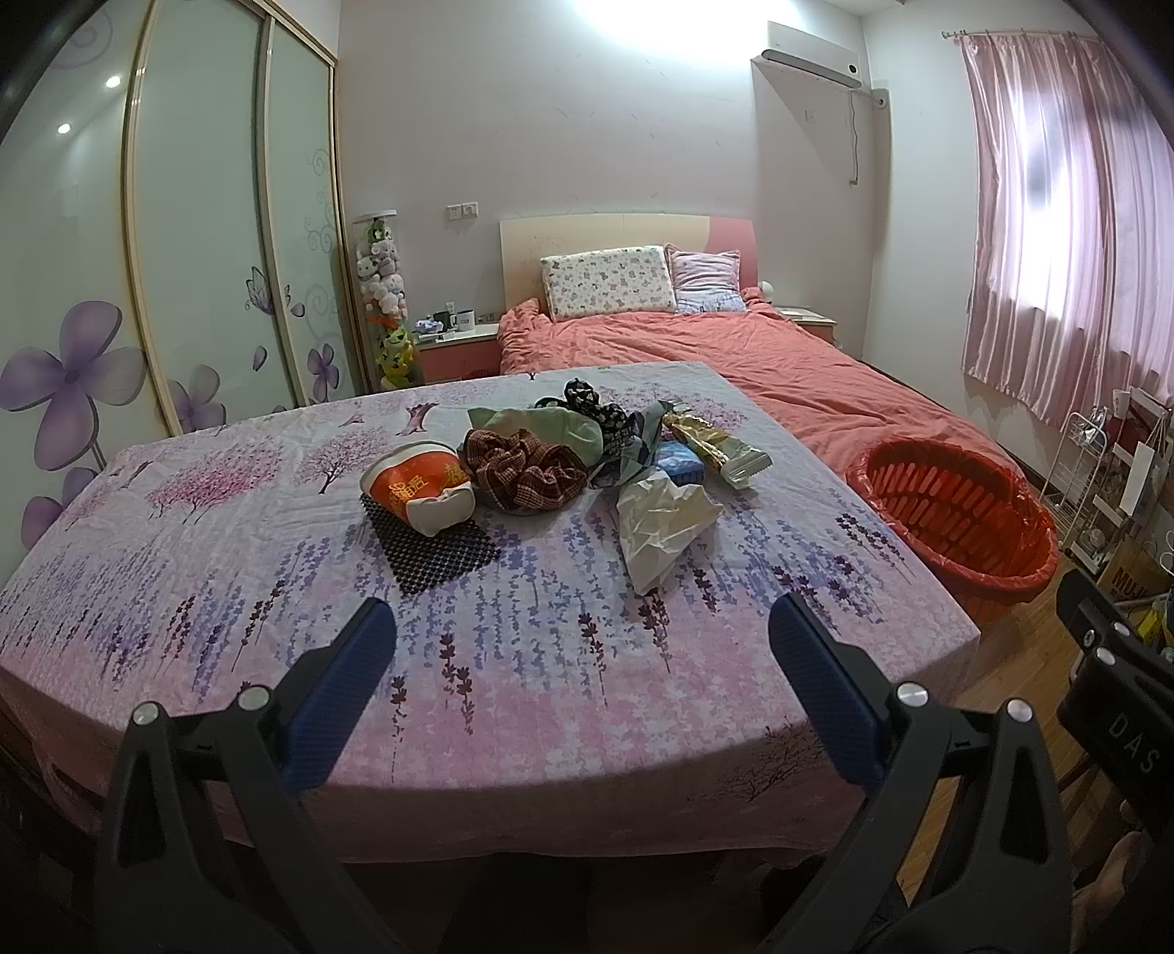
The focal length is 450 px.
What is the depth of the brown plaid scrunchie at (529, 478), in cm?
37.3
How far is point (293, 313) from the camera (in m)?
1.480
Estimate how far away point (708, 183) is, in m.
2.152
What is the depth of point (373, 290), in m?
1.992
